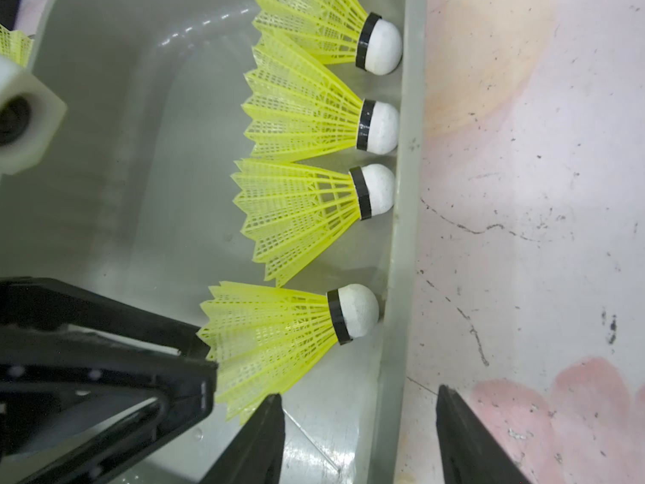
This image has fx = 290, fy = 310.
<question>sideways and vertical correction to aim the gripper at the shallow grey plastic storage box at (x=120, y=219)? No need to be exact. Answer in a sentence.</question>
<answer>Slide 19 cm to the left and 0 cm up.</answer>
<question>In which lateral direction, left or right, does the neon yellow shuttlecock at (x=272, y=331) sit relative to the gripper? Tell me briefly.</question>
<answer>My answer: left.</answer>
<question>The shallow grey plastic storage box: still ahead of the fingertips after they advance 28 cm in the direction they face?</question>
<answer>No.</answer>
